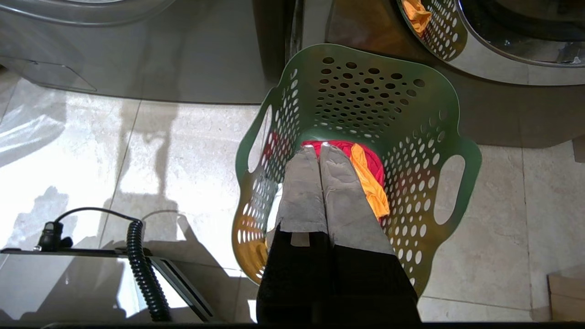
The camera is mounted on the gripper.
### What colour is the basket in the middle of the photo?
The basket is green.

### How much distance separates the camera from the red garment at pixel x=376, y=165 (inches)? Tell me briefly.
Along the camera's viewing axis, the red garment at pixel x=376, y=165 is 25.2 in out.

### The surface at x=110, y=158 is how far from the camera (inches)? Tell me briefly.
In camera coordinates, the surface at x=110, y=158 has a depth of 29.2 in.

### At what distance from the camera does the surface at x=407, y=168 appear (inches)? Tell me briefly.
The distance from the camera to the surface at x=407, y=168 is 22.9 in.

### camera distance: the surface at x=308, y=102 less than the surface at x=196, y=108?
yes

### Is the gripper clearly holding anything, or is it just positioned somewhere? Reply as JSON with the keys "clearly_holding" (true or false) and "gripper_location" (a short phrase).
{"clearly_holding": false, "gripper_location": "over the basket, by the red and orange cloth"}

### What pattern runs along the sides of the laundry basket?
The sides of the basket are covered with rows of small rounded holes.

